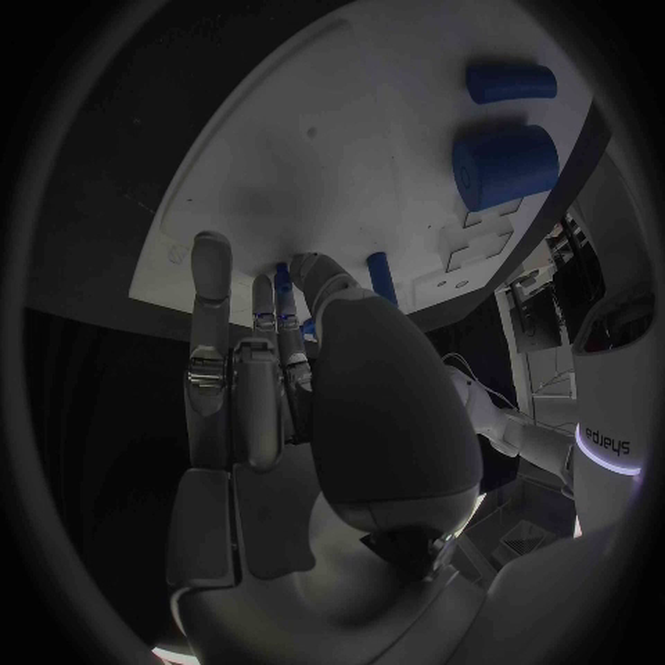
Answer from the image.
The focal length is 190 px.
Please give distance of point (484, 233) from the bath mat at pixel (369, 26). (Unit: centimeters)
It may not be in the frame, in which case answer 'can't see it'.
can't see it
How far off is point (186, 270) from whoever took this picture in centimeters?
12.1 cm
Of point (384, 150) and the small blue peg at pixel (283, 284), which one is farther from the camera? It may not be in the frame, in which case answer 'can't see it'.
the small blue peg at pixel (283, 284)
